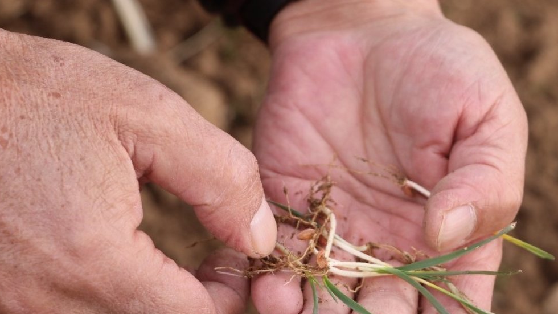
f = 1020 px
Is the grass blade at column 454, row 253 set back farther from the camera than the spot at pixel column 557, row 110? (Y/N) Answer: N.
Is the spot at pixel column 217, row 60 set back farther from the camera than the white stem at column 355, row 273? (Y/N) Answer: Y.
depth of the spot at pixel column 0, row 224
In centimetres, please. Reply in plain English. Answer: In this image, the depth of the spot at pixel column 0, row 224 is roughly 29.5 centimetres.
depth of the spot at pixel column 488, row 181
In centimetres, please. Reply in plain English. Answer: The spot at pixel column 488, row 181 has a depth from the camera of 33.4 centimetres.
